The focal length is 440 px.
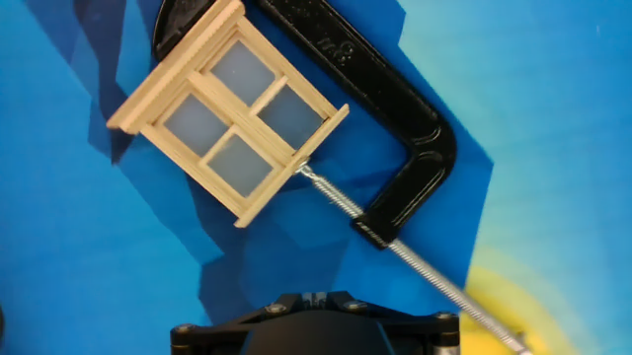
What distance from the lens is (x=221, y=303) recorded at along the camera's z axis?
1.392ft

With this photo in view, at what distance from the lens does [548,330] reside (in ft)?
1.46

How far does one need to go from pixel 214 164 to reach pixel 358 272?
0.17m

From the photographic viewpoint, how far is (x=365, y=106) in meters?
0.41

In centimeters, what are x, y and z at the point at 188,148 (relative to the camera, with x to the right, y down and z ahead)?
(-12.0, -3.2, 40.8)

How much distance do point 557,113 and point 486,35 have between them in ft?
0.33

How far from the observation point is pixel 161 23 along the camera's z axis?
385 millimetres

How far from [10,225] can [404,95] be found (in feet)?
1.25

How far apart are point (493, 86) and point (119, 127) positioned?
34.8 cm

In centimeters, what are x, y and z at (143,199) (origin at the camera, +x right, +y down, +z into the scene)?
(-16.3, 1.5, 41.4)

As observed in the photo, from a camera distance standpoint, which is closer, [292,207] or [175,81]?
[175,81]

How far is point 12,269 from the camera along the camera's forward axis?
413 millimetres

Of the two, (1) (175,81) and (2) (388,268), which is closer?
(1) (175,81)

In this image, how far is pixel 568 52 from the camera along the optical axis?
0.42 meters

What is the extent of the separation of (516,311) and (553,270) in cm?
5.3

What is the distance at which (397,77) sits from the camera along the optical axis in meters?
0.40

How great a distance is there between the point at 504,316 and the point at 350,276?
15.8 cm

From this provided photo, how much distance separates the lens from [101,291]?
0.42m

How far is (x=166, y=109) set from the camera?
40.5 cm

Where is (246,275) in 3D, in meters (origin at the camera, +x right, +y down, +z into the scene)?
(-0.070, 0.087, 0.424)
